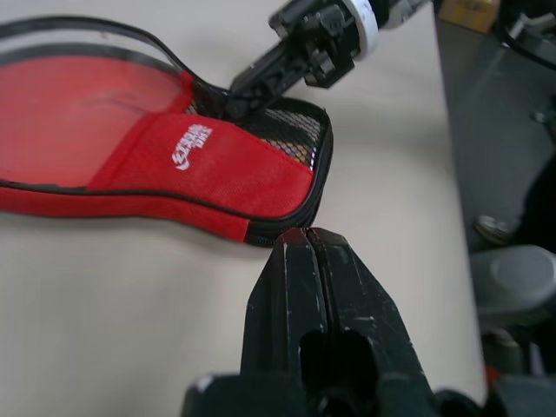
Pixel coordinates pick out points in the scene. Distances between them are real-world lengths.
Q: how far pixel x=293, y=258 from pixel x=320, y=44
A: Pixel x=320, y=44 lies at a distance from pixel x=293, y=258 of about 191 millimetres.
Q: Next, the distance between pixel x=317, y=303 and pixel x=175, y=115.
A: Between pixel x=317, y=303 and pixel x=175, y=115, the distance is 203 millimetres.
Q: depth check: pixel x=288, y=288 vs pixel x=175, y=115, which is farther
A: Seen from the camera, of pixel x=288, y=288 and pixel x=175, y=115 the further one is pixel x=175, y=115.
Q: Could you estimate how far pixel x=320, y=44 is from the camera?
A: From where the picture was taken, pixel x=320, y=44 is about 219 millimetres away.
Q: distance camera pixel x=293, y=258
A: The camera sees pixel x=293, y=258 at a depth of 72 millimetres.
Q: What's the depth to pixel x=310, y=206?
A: Seen from the camera, pixel x=310, y=206 lies at a depth of 211 millimetres.
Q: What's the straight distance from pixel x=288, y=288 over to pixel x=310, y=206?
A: As the crow flies, pixel x=288, y=288 to pixel x=310, y=206 is 148 millimetres.
